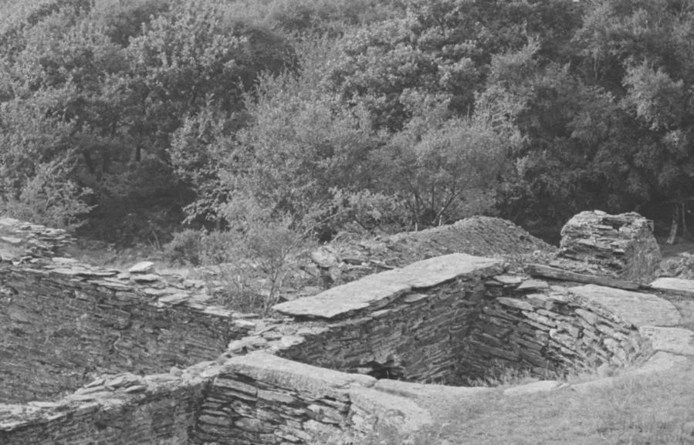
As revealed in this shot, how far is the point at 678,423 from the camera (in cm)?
840

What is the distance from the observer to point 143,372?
37.7 feet

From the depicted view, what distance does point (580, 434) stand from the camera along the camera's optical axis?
326 inches

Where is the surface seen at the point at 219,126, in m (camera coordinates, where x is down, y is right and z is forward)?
(-2.72, -3.62, 34.72)

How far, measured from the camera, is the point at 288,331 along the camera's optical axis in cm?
1025

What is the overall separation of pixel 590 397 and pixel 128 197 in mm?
27870

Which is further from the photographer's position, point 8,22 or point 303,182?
point 8,22

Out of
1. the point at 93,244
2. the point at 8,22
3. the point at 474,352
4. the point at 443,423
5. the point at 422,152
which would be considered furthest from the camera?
the point at 8,22

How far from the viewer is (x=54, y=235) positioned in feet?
44.8

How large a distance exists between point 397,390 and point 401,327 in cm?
194

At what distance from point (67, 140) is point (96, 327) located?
76.7 ft

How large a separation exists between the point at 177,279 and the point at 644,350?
4.53 metres

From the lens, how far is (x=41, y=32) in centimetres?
3849

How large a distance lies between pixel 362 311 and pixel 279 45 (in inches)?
1212

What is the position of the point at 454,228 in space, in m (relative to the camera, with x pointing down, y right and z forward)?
(0.09, 1.34, 15.74)

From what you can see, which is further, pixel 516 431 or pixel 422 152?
pixel 422 152

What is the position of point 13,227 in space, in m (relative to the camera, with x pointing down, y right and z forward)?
(0.05, -3.94, 14.15)

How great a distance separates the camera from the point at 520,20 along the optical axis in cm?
3654

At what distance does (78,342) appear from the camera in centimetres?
1181

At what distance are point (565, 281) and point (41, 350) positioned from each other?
17.1 ft

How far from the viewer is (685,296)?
1170 cm

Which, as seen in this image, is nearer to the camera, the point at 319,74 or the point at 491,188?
the point at 491,188

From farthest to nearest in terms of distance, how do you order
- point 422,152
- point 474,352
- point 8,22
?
1. point 8,22
2. point 422,152
3. point 474,352
